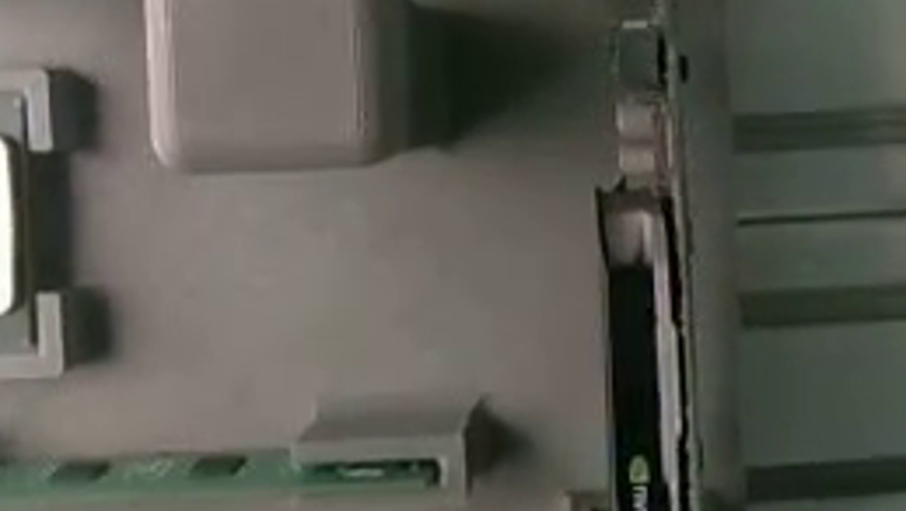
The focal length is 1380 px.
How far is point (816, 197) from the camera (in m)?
0.311
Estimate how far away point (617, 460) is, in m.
0.231
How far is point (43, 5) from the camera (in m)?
0.297
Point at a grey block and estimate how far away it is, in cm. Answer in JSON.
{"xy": [278, 19], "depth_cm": 16.2}
